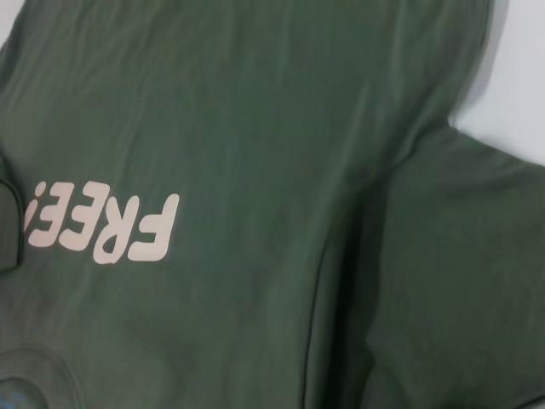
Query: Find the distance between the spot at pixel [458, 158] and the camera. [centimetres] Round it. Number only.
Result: 25
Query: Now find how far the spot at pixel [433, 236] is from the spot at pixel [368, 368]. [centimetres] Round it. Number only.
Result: 7
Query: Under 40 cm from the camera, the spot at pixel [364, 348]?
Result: yes
